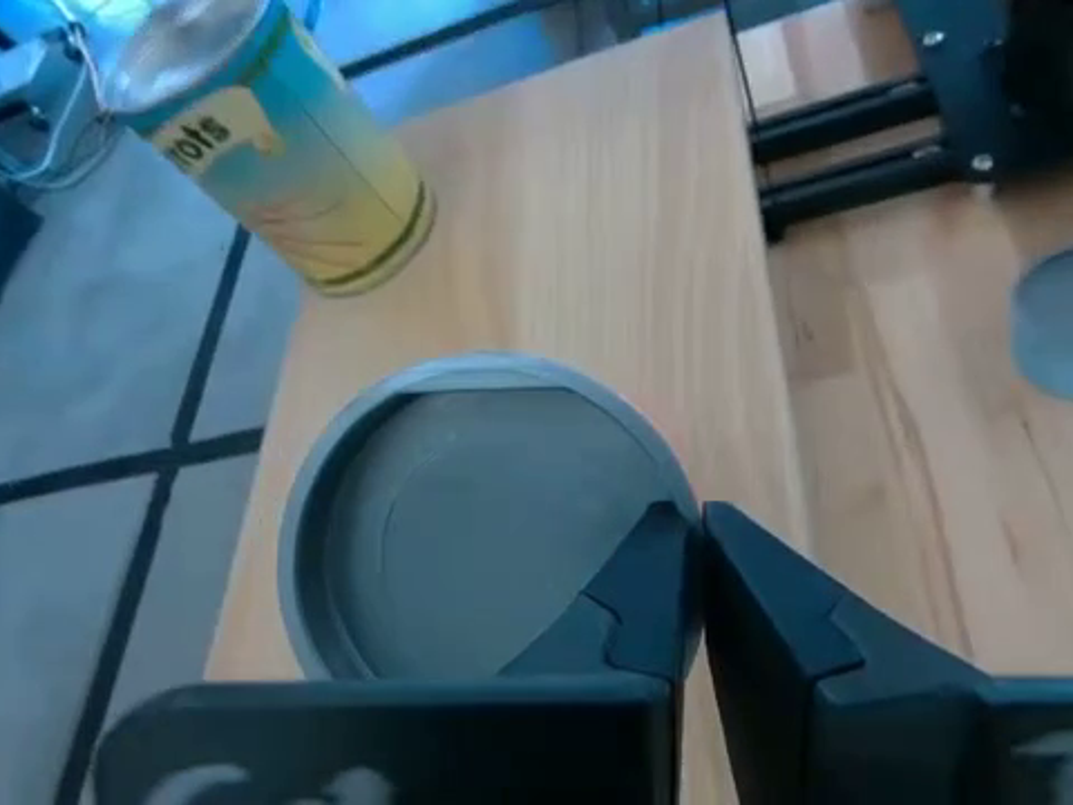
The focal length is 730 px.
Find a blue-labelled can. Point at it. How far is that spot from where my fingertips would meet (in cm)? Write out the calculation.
Where the fingertips would meet: at (691, 537), depth: about 11.0 cm
Blue-labelled can: at (222, 86), depth: about 22.1 cm
Forward = object depth - fingertip depth = 22.1 - 11.0 = 11.1 cm
Right of the fingertips: about -13.4 cm
Down from the fingertips: about -11.9 cm
Distance = sqrt(forward^2 + right^2 + down^2) = sqrt(11.1^2 + (-13.4)^2 + (-11.9)^2) = 21.1 cm
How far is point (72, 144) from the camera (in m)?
2.891
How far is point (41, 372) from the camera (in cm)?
220.8
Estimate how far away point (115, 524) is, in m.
1.769
